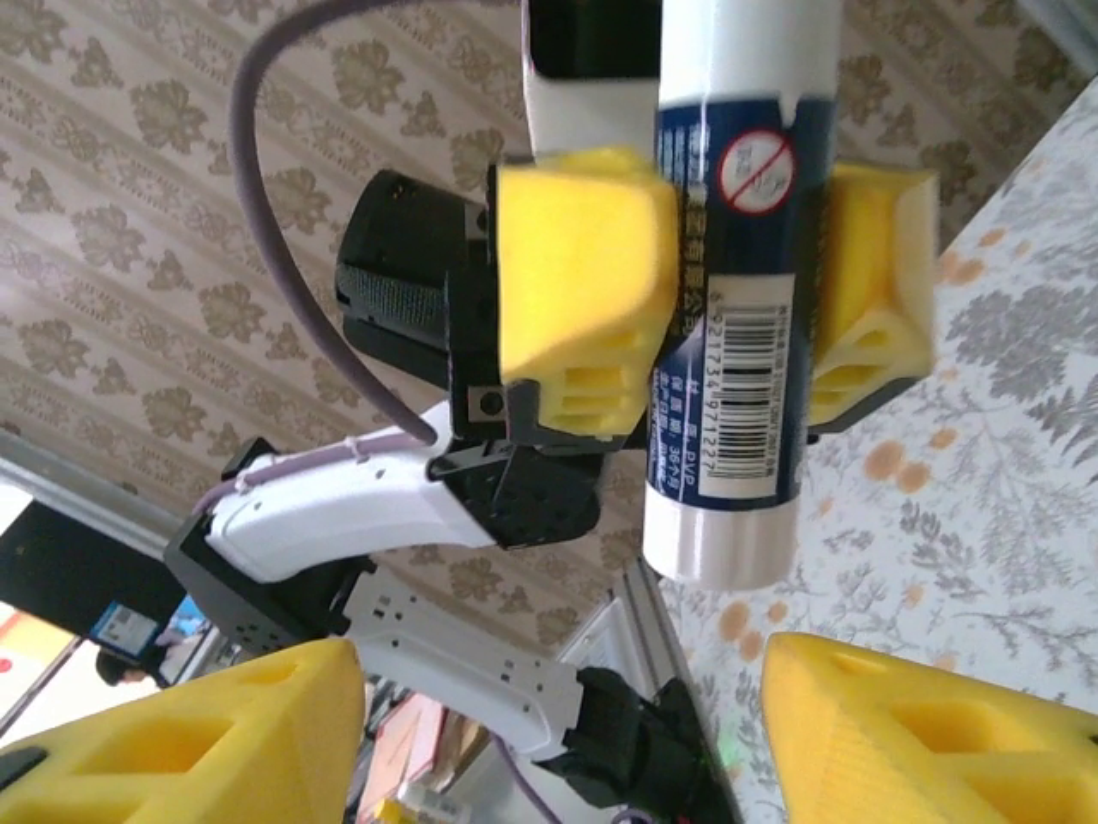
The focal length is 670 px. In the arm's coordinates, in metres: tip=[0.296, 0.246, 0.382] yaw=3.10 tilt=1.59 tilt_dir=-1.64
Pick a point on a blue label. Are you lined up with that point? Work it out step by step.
Blue label: pixel (748, 170)
Spot straight below the gripper: below the picture
Gap right in the picture ≈ 0.065 m
Gap up in the picture ≈ 0.020 m
Picture right, in the arm's axes = (cos(yaw), sin(yaw)) = (cos(3.10), sin(3.10)) = (-0.999, 0.042)
Picture up, in the arm's axes = (-sin(yaw), cos(yaw)) = (-0.042, -0.999)
Move = gap right · picture right + gap up · picture up = 0.065 · (-0.999, 0.042) + 0.020 · (-0.042, -0.999) = (-0.066, -0.017) m
New position = tip + move = (0.296, 0.246) + (-0.066, -0.017) = (0.230, 0.229) m
Distance to move = √((-0.066)² + (-0.017)²) = 0.068 m
Lined up (within 0.02 m)? 0.068 ≥ 0.02, so no
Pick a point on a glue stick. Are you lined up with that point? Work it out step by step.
Glue stick: pixel (748, 67)
Spot straight below the gripper: below the picture
Gap right in the picture ≈ 0.074 m
Gap up in the picture ≈ 0.022 m
Picture right, in the arm's axes = (cos(yaw), sin(yaw)) = (cos(3.10), sin(3.10)) = (-0.999, 0.042)
Picture up, in the arm's axes = (-sin(yaw), cos(yaw)) = (-0.042, -0.999)
Move = gap right · picture right + gap up · picture up = 0.074 · (-0.999, 0.042) + 0.022 · (-0.042, -0.999) = (-0.075, -0.019) m
New position = tip + move = (0.296, 0.246) + (-0.075, -0.019) = (0.221, 0.227) m
Distance to move = √((-0.075)² + (-0.019)²) = 0.077 m
Lined up (within 0.02 m)? 0.077 ≥ 0.02, so no
